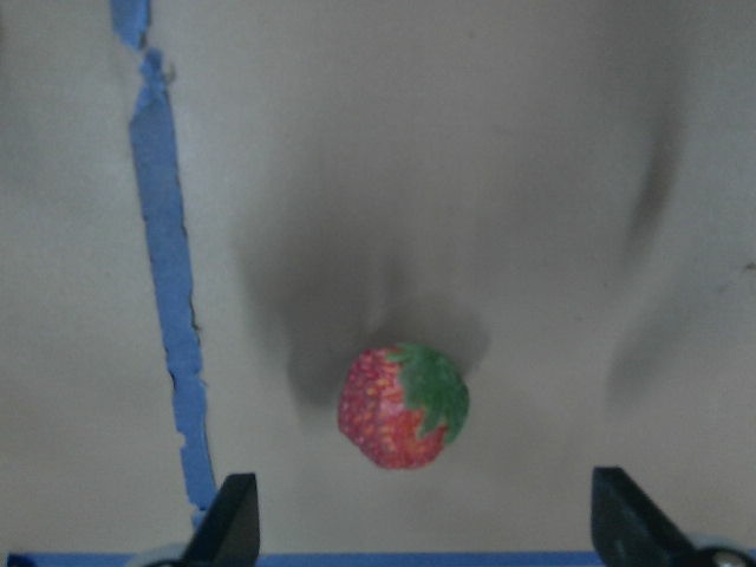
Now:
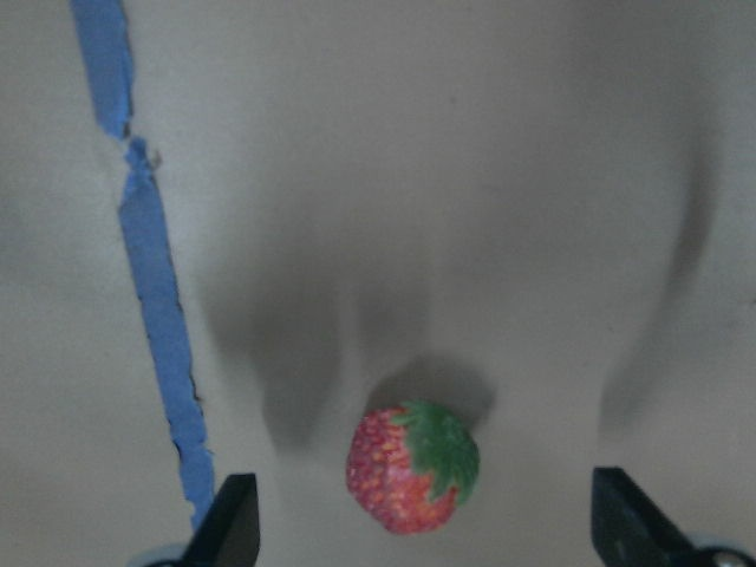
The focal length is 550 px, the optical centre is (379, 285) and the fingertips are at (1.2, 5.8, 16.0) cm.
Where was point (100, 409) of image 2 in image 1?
[98, 331]
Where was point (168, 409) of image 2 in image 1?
[165, 336]
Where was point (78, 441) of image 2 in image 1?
[74, 362]
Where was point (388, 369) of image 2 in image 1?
[386, 310]
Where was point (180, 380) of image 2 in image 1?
[179, 307]
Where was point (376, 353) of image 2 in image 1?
[375, 293]
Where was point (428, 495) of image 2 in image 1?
[418, 431]
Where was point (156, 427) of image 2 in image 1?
[152, 354]
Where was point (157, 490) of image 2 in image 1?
[149, 419]
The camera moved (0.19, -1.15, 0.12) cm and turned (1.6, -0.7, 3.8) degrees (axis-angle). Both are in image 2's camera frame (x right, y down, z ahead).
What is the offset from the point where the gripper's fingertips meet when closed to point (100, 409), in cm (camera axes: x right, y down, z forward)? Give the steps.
Same point in image 1: (98, 331)
Lens distortion: small
Corrected for the turn = (98, 331) rotated by (-1.6, 0.7, -3.8) degrees = (110, 364)
Parallax in y = 364 - 409 = -45 px
Pixels from centre = 364 - 285 = 79 px
Depth = (focal length · move down - pixels from centre · move ahead) / parallax = (550 · (-1.15) - 79 · 0.12) / (-45) = (-632.5 - 9.48) / (-45) = -641.98 / (-45) = 14.3 cm
Right of the camera = (x - centre x) · depth / focal length = (100 - 379) · 14.3 / 550 = -7.3 cm
Down from the camera = (y - centre y) · depth / focal length = (409 - 285) · 14.3 / 550 = 3.2 cm
Offset = (right, down, depth) - fingertips = (-7.3, 3.2, 14.3) - (1.2, 5.8, 16.0) = (-8.5, -2.6, -1.7) cm
Would closing now pinch that exact spot? no
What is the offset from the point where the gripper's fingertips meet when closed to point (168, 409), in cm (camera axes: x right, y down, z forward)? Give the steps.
Same point in image 1: (165, 336)
Lens distortion: small
Corrected for the turn = (165, 336) rotated by (-1.6, 0.7, -3.8) degrees = (176, 365)
Parallax in y = 365 - 409 = -44 px
Pixels from centre = 365 - 285 = 80 px
Depth = (focal length · move down - pixels from centre · move ahead) / parallax = (550 · (-1.15) - 80 · 0.12) / (-44) = (-632.5 - 9.6) / (-44) = -642.1 / (-44) = 14.6 cm
Right of the camera = (x - centre x) · depth / focal length = (168 - 379) · 14.6 / 550 = -5.6 cm
Down from the camera = (y - centre y) · depth / focal length = (409 - 285) · 14.6 / 550 = 3.3 cm
Offset = (right, down, depth) - fingertips = (-5.6, 3.3, 14.6) - (1.2, 5.8, 16.0) = (-6.8, -2.5, -1.4) cm
Would closing now pinch that exact spot? no
